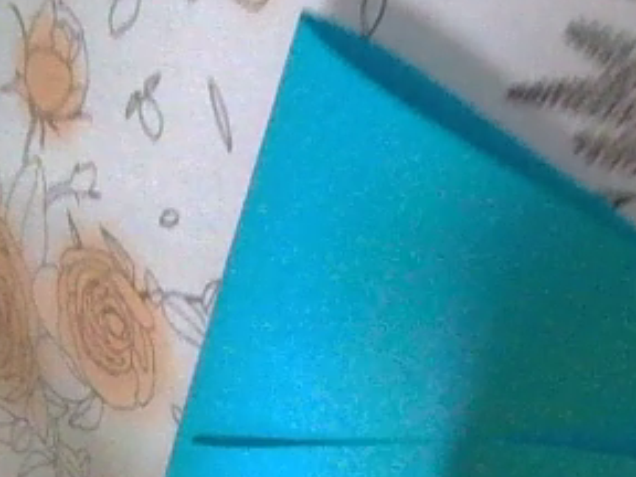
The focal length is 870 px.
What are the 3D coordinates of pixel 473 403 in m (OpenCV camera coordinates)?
(0.015, 0.016, 0.084)

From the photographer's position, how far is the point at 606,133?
0.070 meters

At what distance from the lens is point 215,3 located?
0.334 ft

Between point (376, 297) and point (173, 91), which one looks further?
point (173, 91)

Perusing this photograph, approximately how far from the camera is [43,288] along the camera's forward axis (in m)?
0.150

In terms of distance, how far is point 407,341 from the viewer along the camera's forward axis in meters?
0.089

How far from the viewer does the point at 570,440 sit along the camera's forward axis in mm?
77

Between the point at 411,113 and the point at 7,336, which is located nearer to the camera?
the point at 411,113

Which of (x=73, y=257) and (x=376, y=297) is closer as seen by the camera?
(x=376, y=297)

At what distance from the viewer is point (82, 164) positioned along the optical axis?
0.131m

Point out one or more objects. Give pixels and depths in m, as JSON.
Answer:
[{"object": "folded paper", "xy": [436, 283], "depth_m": 0.084}]

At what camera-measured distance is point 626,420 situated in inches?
2.87

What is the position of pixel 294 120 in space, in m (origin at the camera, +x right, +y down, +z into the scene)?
(-0.002, -0.013, 0.095)

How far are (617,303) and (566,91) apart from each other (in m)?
0.019

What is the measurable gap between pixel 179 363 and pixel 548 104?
7.1 centimetres

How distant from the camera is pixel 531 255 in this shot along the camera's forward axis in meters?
0.076

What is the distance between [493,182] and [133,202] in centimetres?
6.2

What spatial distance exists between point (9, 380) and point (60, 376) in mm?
20
